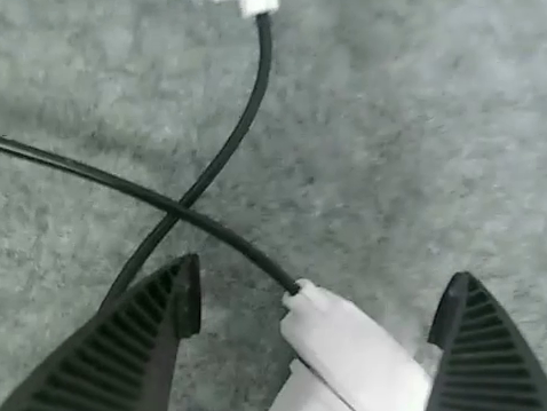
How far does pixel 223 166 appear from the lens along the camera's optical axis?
6.29 inches

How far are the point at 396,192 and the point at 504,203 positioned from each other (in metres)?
0.04

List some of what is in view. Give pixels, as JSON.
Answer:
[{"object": "white plug", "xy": [356, 363]}]

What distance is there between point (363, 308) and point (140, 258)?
7.6 centimetres

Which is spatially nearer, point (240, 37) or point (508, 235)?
point (240, 37)

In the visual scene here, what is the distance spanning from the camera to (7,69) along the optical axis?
0.449 ft

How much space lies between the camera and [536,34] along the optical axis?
0.20m

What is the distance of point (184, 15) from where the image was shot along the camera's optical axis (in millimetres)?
152

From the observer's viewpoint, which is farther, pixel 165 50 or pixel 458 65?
pixel 458 65

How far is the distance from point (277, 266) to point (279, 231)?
0.01 metres

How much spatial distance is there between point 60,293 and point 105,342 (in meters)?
0.05

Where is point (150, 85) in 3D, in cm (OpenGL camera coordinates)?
(-3.6, 3.5, -15.0)

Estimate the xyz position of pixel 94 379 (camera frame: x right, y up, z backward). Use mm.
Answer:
(-31, -30, -90)

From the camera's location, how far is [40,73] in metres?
0.14

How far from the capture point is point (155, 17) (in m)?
0.15

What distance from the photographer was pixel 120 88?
0.15 m

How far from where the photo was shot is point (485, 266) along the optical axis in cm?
19.2
